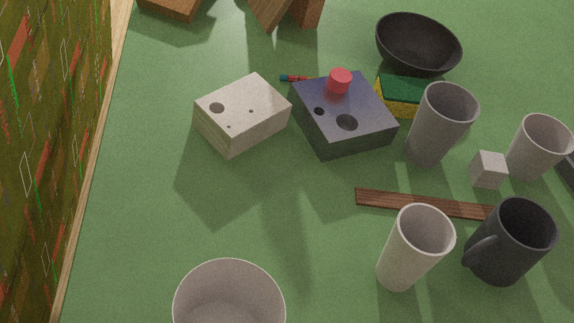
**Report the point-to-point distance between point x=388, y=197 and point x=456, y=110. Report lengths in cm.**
16

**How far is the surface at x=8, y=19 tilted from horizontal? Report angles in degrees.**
90

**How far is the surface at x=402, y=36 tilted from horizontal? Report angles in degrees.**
47

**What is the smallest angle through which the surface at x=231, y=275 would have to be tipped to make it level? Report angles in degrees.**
86

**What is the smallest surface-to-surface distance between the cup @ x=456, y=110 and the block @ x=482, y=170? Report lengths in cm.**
4

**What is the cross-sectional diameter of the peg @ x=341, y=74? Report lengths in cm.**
3

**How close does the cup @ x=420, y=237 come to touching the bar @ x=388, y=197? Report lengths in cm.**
7

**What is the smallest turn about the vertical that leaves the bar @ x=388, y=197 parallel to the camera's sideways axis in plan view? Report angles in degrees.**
1

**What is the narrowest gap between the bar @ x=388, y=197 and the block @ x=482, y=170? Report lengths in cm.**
3

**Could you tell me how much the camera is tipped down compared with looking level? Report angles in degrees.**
50

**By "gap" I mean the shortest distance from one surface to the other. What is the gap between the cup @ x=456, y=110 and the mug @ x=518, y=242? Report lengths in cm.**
11

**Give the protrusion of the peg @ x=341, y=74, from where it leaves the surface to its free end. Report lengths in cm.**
2

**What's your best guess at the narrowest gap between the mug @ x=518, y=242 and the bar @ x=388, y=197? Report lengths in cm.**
2

